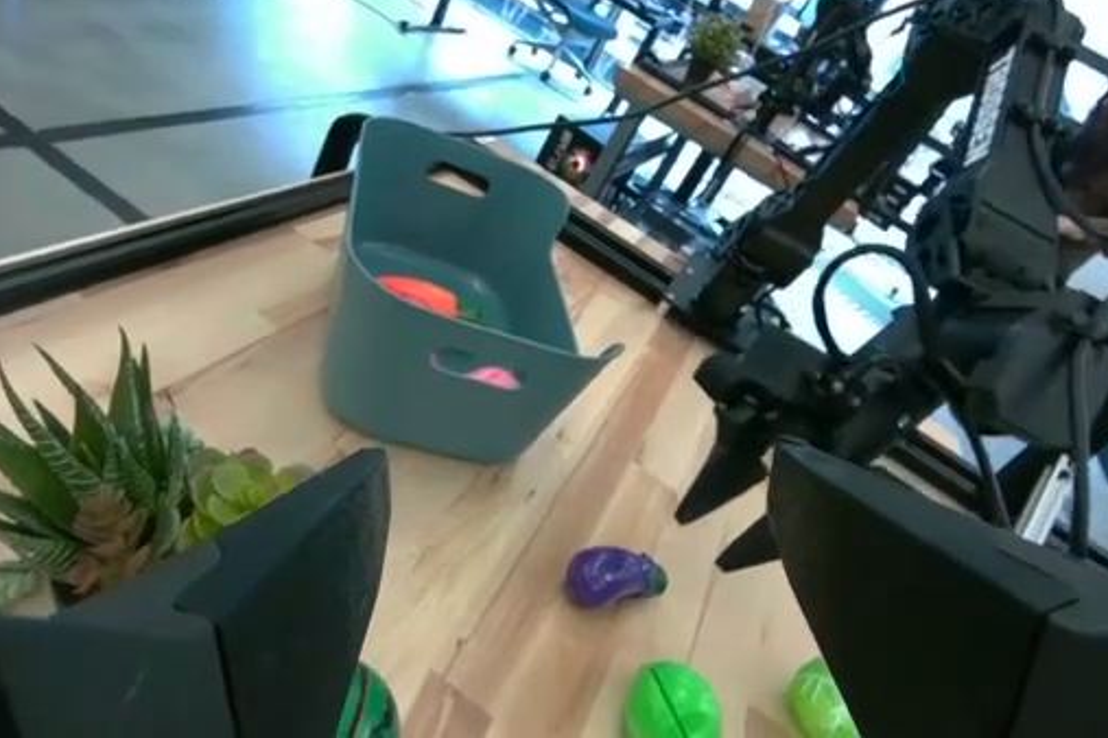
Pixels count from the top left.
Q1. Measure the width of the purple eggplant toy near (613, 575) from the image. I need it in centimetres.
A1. 3.3 centimetres

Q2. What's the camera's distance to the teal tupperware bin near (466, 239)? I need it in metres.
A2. 0.653 metres

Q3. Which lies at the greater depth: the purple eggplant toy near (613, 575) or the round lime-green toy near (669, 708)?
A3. The purple eggplant toy

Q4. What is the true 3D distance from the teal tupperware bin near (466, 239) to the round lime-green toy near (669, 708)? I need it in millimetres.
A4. 429 millimetres

